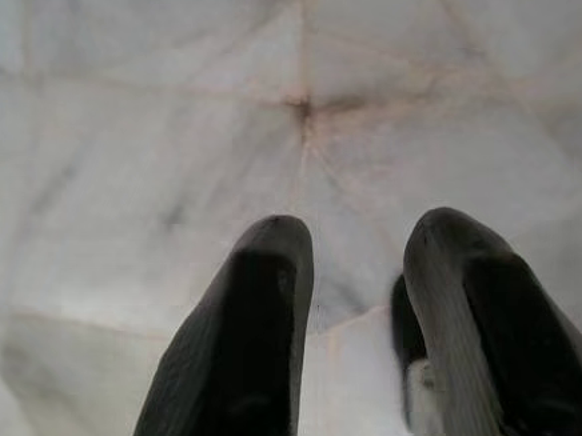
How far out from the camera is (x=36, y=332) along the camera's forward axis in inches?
29.71

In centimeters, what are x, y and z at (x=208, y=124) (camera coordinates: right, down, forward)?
(-10.7, -12.2, 70.8)

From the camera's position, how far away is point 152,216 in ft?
2.358

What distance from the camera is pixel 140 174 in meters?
0.727

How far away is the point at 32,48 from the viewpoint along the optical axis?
81.9cm

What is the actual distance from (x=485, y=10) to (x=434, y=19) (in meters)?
0.064

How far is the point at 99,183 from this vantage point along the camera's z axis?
74.3 cm

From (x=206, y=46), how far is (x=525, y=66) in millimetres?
410

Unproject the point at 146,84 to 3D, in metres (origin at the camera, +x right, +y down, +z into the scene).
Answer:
(-0.196, -0.181, 0.737)

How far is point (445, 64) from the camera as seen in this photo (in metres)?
0.659

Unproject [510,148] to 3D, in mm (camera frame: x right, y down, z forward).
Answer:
(268, -85, 644)

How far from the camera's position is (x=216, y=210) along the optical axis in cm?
70.2

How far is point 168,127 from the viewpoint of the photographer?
721 mm

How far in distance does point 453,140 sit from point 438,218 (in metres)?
0.592

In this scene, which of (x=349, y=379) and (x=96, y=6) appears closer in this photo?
(x=349, y=379)

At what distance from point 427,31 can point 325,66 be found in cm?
13.6

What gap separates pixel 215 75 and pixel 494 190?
1.262 feet

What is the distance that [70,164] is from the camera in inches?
30.05

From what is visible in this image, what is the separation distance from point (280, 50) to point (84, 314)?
43.3 cm
